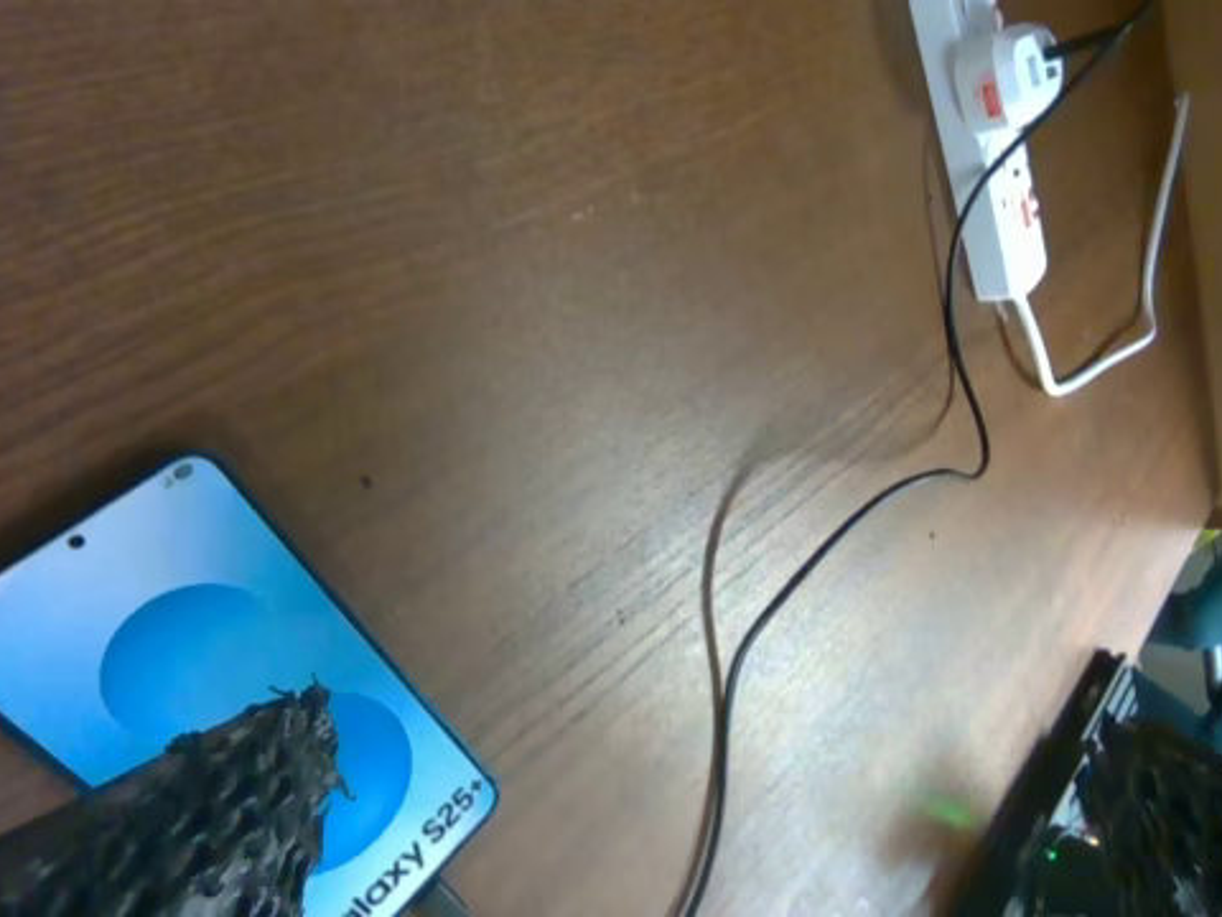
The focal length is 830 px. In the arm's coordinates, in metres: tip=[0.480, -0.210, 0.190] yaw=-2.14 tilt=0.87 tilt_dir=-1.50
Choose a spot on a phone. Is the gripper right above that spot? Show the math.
Phone: pixel (161, 620)
Where the gripper would land: (263, 580)
Offset right in the image ≈ -0.024 m
Offset up in the image ≈ -0.008 m
Image right, in the arm's axes = (cos(yaw), sin(yaw)) = (cos(-2.14), sin(-2.14)) = (-0.539, -0.842)
Image up, in the arm's axes = (-sin(yaw), cos(yaw)) = (0.842, -0.539)
Move = offset right × image right + offset up × image up = -0.024 × (-0.539, -0.842) + (-0.008) × (0.842, -0.539) = (0.006, 0.025) m
New position = tip + move = (0.480, -0.210) + (0.006, 0.025) = (0.486, -0.185) m
Length of the move = √(0.006² + 0.025²) = 0.026 m
Lined up (within 0.02 m)? 0.026 ≥ 0.02, so no
